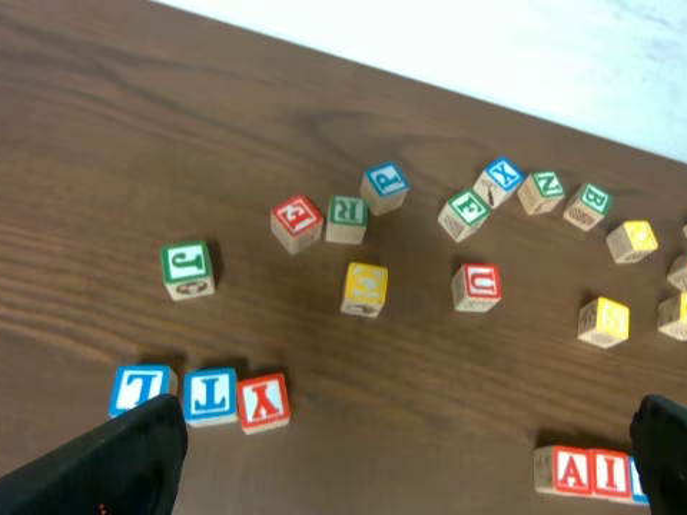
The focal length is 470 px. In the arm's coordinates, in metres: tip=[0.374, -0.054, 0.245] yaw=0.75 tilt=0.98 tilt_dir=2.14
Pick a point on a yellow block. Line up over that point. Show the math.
Yellow block: at (613, 314)
Spot straight below the gripper: (305, 480)
Offset right in the image ≈ 0.239 m
Offset up in the image ≈ 0.132 m
Image right, in the arm's axes = (cos(yaw), sin(yaw)) = (cos(0.75), sin(0.75)) = (0.732, 0.682)
Image up, in the arm's axes = (-sin(yaw), cos(yaw)) = (-0.682, 0.732)
Move = offset right × image right + offset up × image up = 0.239 × (0.732, 0.682) + 0.132 × (-0.682, 0.732) = (0.085, 0.260) m
New position = tip + move = (0.374, -0.054) + (0.085, 0.260) = (0.459, 0.206) m
Distance to move = √(0.085² + 0.260²) = 0.274 m
Lined up already (within 0.02 m)? 0.274 ≥ 0.02, so no
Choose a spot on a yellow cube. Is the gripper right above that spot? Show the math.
Yellow cube: at (368, 276)
Spot straight below the gripper: (305, 480)
Offset right in the image ≈ 0.029 m
Offset up in the image ≈ 0.140 m
Image right, in the arm's axes = (cos(yaw), sin(yaw)) = (cos(0.75), sin(0.75)) = (0.732, 0.682)
Image up, in the arm's axes = (-sin(yaw), cos(yaw)) = (-0.682, 0.732)
Move = offset right × image right + offset up × image up = 0.029 × (0.732, 0.682) + 0.140 × (-0.682, 0.732) = (-0.074, 0.122) m
New position = tip + move = (0.374, -0.054) + (-0.074, 0.122) = (0.300, 0.068) m
Distance to move = √((-0.074)² + 0.122²) = 0.143 m
Lined up (within 0.02 m)? 0.143 ≥ 0.02, so no
